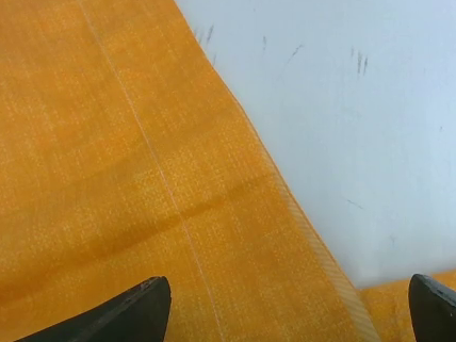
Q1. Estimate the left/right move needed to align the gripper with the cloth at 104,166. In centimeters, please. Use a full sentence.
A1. The lateral shift required before the jaws line up with the cloth at 104,166 is 9.0 centimeters to the left.

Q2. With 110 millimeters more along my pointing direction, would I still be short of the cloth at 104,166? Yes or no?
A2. No.

